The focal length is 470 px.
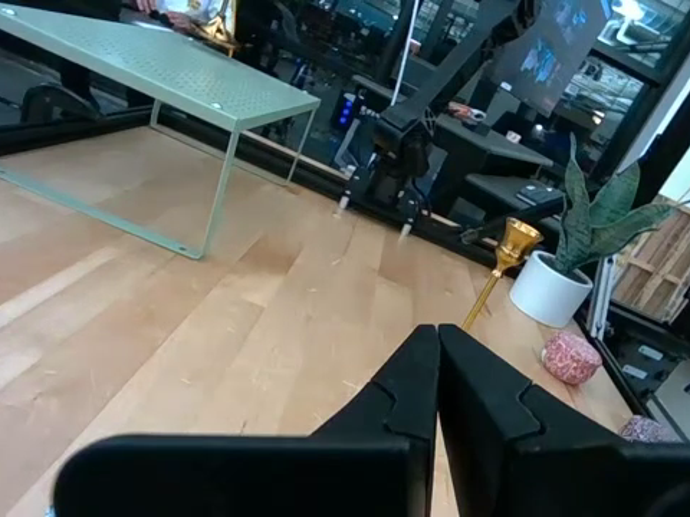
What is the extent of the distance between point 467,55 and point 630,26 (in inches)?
53.50

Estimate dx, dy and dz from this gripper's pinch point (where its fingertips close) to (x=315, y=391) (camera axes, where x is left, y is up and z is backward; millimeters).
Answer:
(42, -77, -235)

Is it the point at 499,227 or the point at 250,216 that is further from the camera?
the point at 499,227

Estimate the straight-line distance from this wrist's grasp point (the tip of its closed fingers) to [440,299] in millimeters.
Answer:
471

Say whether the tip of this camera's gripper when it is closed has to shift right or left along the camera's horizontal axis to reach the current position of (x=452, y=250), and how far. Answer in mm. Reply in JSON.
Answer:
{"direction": "right", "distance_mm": 155}

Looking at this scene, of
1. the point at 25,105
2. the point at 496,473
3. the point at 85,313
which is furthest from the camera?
the point at 25,105

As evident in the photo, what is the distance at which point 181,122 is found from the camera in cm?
73.9

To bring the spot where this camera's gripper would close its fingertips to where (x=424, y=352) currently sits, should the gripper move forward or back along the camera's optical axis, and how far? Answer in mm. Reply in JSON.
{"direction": "back", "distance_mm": 22}

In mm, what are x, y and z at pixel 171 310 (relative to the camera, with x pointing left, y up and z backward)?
(129, -40, -364)

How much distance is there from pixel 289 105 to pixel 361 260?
19.8 cm

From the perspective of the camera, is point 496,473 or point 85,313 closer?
point 496,473

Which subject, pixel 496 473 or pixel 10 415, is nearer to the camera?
pixel 496 473

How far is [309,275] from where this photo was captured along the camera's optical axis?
1.633 ft

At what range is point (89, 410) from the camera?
10.45 inches

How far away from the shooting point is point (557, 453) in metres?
0.043

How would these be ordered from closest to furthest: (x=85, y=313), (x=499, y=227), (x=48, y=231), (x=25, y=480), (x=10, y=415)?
(x=25, y=480) → (x=10, y=415) → (x=85, y=313) → (x=48, y=231) → (x=499, y=227)

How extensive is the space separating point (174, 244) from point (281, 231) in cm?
14.4

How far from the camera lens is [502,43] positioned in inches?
27.39

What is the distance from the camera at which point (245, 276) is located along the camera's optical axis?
17.58 inches

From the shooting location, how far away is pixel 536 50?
110.9cm

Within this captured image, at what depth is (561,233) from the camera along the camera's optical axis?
0.639 metres

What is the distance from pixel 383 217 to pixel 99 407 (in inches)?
21.14

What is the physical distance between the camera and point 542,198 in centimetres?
111.0

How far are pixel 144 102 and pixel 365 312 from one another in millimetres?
492

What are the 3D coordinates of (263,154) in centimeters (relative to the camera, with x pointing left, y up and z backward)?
(12.6, 16.5, -75.3)

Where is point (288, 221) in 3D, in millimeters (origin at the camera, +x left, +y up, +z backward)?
(70, 46, -596)

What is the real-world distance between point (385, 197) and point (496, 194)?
0.422 metres
